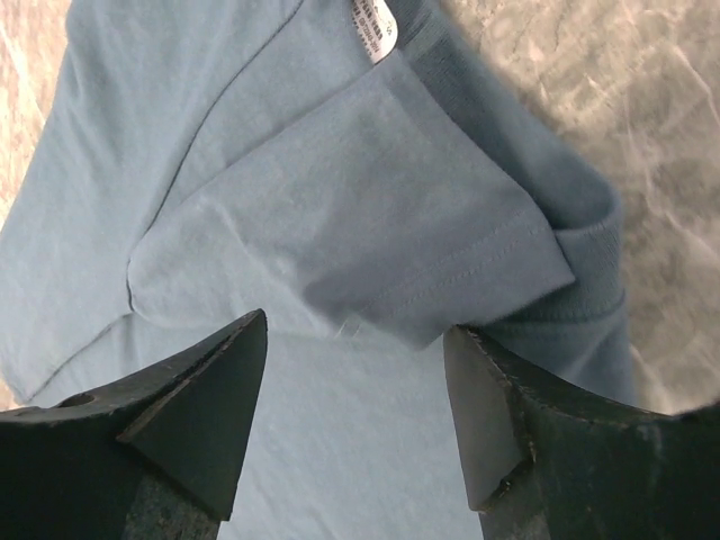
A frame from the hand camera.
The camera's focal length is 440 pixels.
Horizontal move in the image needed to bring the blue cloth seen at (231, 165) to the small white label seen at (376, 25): right.
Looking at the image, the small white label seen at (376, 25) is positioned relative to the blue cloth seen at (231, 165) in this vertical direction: up.
